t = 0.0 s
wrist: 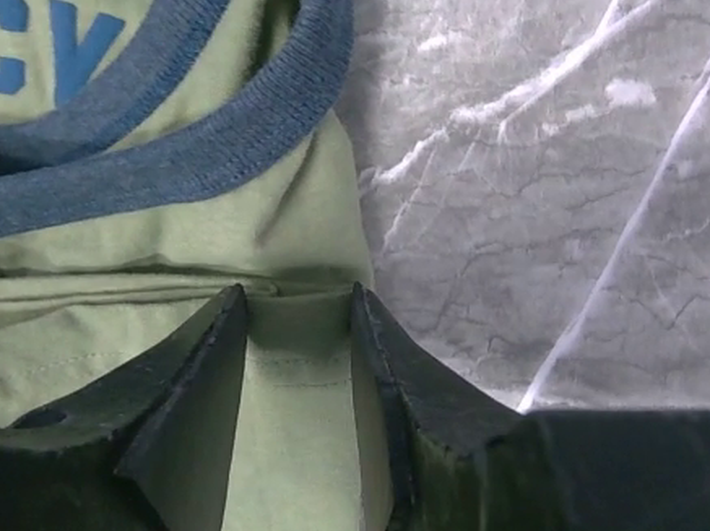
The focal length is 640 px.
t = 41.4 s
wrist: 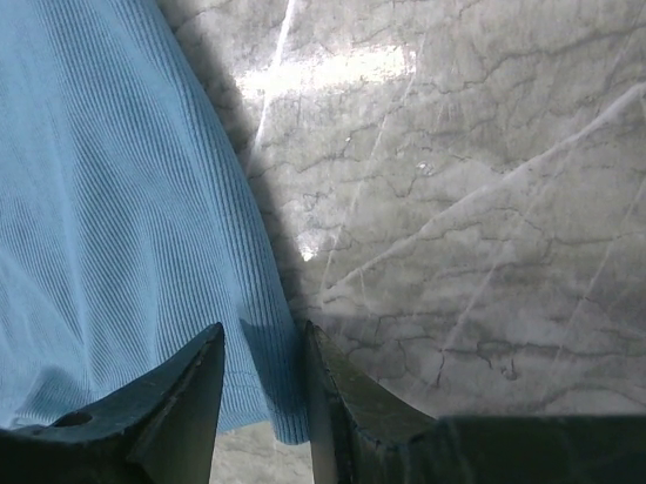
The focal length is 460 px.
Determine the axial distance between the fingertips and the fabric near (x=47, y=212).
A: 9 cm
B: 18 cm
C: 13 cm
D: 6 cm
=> D: 6 cm
